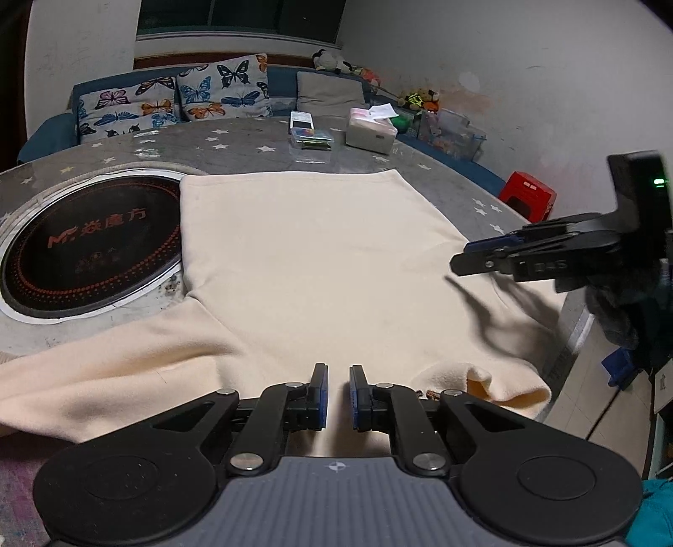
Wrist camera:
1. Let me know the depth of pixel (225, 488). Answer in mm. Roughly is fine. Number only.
51
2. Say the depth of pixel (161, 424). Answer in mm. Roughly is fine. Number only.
68
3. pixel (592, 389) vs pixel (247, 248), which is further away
pixel (592, 389)
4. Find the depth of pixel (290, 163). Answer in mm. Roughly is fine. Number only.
405
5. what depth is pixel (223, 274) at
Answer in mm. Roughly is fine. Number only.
206
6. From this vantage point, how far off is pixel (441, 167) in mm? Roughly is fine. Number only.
562
